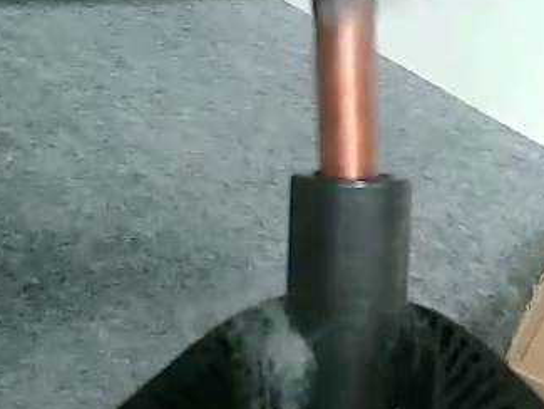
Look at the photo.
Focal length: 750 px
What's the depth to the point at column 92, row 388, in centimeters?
28.6 centimeters.
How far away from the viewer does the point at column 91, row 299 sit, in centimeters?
32.3 centimeters.
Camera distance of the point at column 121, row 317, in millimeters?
315 millimeters.
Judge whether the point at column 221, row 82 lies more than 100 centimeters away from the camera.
No.
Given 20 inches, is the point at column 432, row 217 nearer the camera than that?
Yes.
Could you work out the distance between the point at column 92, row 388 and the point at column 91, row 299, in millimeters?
47 millimeters.
